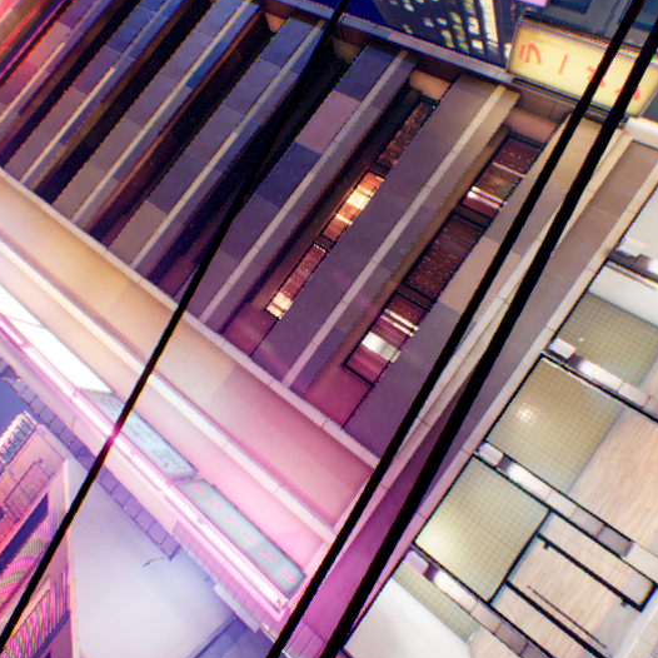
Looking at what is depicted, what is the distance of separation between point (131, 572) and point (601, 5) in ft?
95.1

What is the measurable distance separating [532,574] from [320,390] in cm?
960

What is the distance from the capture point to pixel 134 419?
33.7 feet

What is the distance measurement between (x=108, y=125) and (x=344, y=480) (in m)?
15.9

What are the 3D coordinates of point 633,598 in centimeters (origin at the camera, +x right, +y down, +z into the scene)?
(643, 572, 842)

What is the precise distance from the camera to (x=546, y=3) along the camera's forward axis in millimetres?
18592

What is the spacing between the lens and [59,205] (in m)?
13.6

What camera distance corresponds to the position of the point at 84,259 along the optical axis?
1299 centimetres

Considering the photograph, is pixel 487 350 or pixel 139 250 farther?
pixel 139 250

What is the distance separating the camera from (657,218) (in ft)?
38.5

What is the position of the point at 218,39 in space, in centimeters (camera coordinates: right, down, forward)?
(-386, -1001, 1416)

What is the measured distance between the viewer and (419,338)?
992 centimetres

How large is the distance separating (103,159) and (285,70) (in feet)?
22.5

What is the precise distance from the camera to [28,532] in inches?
686

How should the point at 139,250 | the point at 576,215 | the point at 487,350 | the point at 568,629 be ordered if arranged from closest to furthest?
the point at 487,350, the point at 568,629, the point at 576,215, the point at 139,250

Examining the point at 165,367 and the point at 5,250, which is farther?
the point at 5,250

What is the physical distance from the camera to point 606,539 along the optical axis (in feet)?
27.1

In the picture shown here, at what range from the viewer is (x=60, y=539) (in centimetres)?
177

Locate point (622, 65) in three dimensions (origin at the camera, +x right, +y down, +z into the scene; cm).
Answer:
(633, -567, 902)

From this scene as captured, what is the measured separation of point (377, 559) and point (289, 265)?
12.0 m

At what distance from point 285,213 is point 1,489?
1923 centimetres

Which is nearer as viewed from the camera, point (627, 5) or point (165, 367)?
point (165, 367)

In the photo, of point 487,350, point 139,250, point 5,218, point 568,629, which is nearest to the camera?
point 487,350
